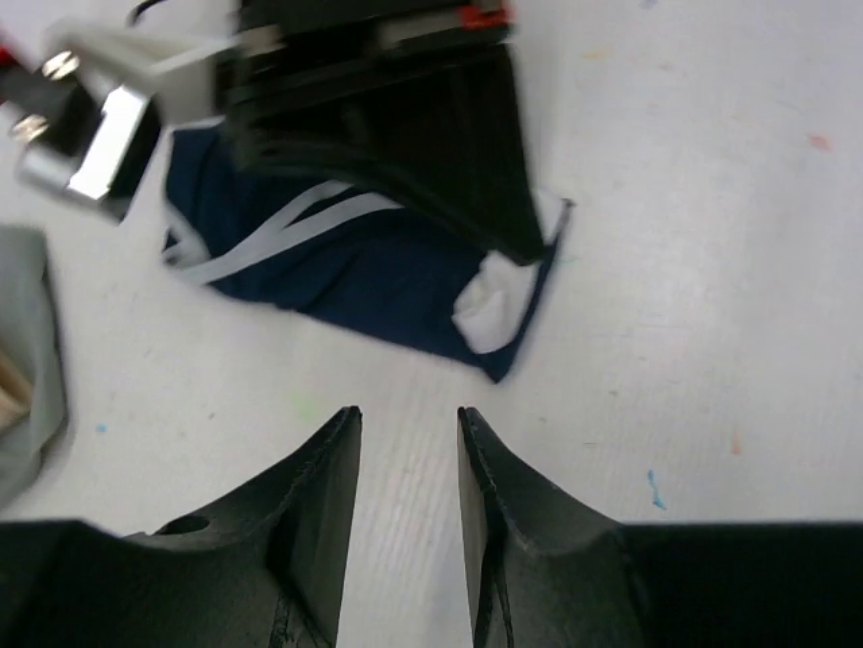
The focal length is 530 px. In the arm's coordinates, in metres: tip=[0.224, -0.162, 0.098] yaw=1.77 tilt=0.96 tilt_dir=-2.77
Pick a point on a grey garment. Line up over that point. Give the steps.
Grey garment: pixel (28, 334)
Going straight down, the gripper lands at: (465, 402)
Error right in the image ≈ -0.227 m
Error up in the image ≈ 0.033 m
Image right, in the arm's axes = (cos(yaw), sin(yaw)) = (cos(1.77), sin(1.77)) = (-0.198, 0.980)
Image up, in the arm's axes = (-sin(yaw), cos(yaw)) = (-0.980, -0.198)
Move = error right × image right + error up × image up = -0.227 × (-0.198, 0.980) + 0.033 × (-0.980, -0.198) = (0.013, -0.229) m
Target = tip + move = (0.224, -0.162) + (0.013, -0.229) = (0.237, -0.391) m
Length of the move = √(0.013² + (-0.229)²) = 0.229 m
Lined up already (within 0.02 m)? 0.229 ≥ 0.02, so no
